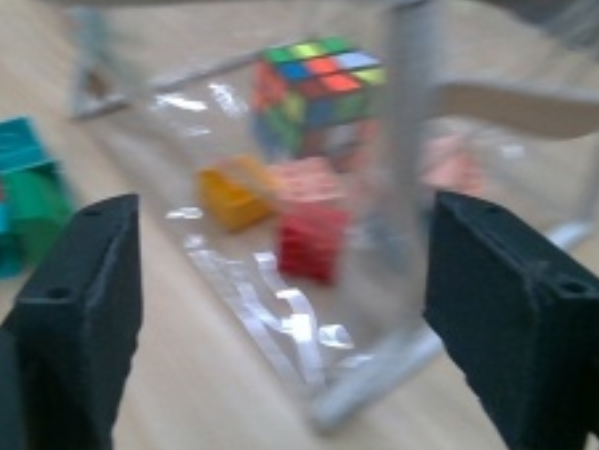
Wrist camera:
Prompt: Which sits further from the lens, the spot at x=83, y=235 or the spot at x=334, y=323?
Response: The spot at x=334, y=323

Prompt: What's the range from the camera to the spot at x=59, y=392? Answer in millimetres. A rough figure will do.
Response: 70 millimeters

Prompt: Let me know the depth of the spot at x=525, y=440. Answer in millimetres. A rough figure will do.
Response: 80 millimeters

